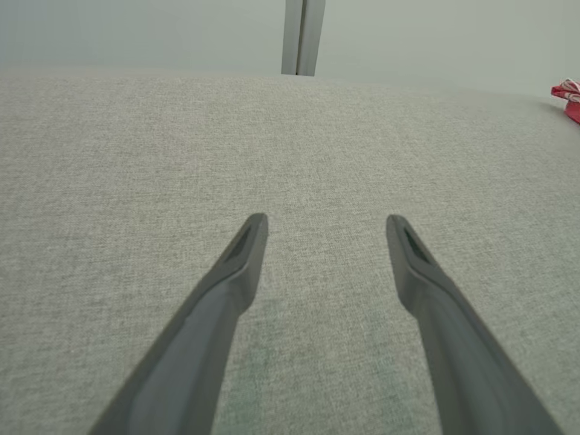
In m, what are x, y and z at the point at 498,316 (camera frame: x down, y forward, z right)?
(0.052, 0.143, 0.108)

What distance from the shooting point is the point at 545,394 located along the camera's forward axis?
0.400 ft

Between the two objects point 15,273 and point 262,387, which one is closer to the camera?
point 262,387

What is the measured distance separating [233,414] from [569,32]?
3.533ft

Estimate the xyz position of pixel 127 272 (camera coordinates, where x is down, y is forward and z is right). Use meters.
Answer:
(0.025, 0.141, -0.074)

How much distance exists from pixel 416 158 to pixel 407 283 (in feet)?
0.58

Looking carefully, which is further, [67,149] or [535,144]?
[535,144]

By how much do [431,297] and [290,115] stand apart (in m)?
0.22

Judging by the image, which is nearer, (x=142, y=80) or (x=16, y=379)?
(x=16, y=379)

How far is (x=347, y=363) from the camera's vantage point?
124 mm

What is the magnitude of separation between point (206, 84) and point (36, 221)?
19.8cm

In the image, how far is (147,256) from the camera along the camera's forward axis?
148mm

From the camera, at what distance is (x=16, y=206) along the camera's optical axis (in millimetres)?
162

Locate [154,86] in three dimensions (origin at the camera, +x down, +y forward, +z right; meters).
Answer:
(-0.122, 0.276, -0.125)

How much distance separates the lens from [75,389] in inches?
4.37

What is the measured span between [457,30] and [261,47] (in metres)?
0.45

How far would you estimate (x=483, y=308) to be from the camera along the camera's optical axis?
14.5 cm

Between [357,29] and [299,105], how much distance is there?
458 mm

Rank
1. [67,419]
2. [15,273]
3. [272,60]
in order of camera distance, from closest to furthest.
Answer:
[67,419] < [15,273] < [272,60]

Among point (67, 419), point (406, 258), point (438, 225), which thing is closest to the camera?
point (406, 258)

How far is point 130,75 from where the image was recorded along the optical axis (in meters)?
0.29

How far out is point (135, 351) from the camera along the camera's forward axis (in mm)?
121

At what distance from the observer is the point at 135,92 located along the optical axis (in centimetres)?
26.2
